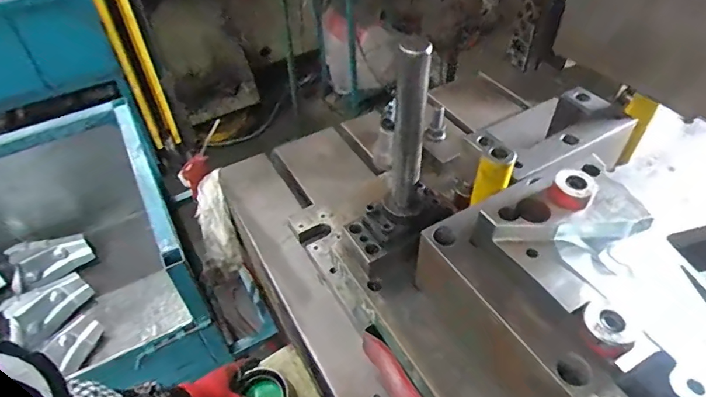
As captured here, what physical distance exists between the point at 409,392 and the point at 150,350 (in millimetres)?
636

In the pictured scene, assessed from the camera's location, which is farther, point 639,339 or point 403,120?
point 403,120

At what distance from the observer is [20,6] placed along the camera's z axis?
1.73 m

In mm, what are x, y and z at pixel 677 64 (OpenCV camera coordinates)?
(187, -77, 267)

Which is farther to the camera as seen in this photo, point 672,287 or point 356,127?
point 356,127

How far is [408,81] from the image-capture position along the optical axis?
456 millimetres

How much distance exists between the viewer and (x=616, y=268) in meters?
0.45

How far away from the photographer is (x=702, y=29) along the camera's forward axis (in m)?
0.25

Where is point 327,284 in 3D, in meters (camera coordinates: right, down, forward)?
(-0.041, 0.141, 0.741)

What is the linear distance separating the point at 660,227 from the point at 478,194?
28.2 centimetres

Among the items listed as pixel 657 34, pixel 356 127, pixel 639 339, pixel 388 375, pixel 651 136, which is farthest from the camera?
pixel 356 127

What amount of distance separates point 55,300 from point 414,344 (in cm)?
107.6

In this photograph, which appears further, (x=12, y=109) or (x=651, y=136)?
(x=12, y=109)

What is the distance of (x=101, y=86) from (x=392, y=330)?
2.31m

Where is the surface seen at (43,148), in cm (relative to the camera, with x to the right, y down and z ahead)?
(-83.6, -13.6, 120.9)

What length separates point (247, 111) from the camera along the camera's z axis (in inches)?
112.89

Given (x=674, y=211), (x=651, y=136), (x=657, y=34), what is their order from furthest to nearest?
(x=651, y=136) > (x=674, y=211) > (x=657, y=34)

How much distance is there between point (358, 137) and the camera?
0.97m

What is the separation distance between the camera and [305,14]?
251.5 cm

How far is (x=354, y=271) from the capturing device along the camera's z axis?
616 mm

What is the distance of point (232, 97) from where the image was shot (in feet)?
8.78

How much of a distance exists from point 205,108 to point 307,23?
2.520 ft

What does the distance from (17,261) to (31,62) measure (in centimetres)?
132.1
